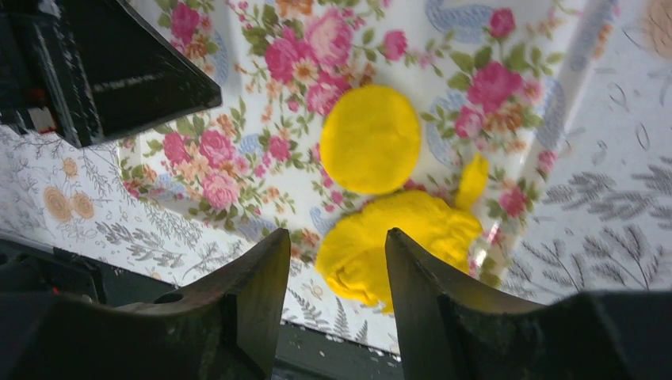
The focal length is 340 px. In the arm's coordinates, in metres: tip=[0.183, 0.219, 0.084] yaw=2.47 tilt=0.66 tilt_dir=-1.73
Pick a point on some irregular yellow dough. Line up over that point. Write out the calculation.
Irregular yellow dough: at (414, 217)
Spot straight below the gripper: (378, 191)
Offset right in the image ~ 0.023 m
Offset up in the image ~ -0.011 m
Image right, in the arm's axes = (cos(yaw), sin(yaw)) = (cos(2.47), sin(2.47)) = (-0.783, 0.622)
Image up, in the arm's axes = (-sin(yaw), cos(yaw)) = (-0.622, -0.783)
Move = offset right * image right + offset up * image up = 0.023 * (-0.783, 0.622) + (-0.011) * (-0.622, -0.783) = (-0.011, 0.023) m
Target = tip + move = (0.183, 0.219) + (-0.011, 0.023) = (0.172, 0.242) m
Length of the move = sqrt((-0.011)**2 + 0.023**2) = 0.025 m
Lined up already (within 0.02 m)? 0.025 >= 0.02, so no
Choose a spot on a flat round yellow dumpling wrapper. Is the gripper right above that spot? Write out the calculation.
Flat round yellow dumpling wrapper: at (369, 138)
Spot straight below the gripper: (378, 191)
Offset right in the image ~ -0.006 m
Offset up in the image ~ 0.033 m
Image right, in the arm's axes = (cos(yaw), sin(yaw)) = (cos(2.47), sin(2.47)) = (-0.783, 0.622)
Image up, in the arm's axes = (-sin(yaw), cos(yaw)) = (-0.622, -0.783)
Move = offset right * image right + offset up * image up = -0.006 * (-0.783, 0.622) + 0.033 * (-0.622, -0.783) = (-0.016, -0.030) m
Target = tip + move = (0.183, 0.219) + (-0.016, -0.030) = (0.167, 0.189) m
Length of the move = sqrt((-0.016)**2 + (-0.030)**2) = 0.034 m
Lined up (within 0.02 m)? 0.034 >= 0.02, so no
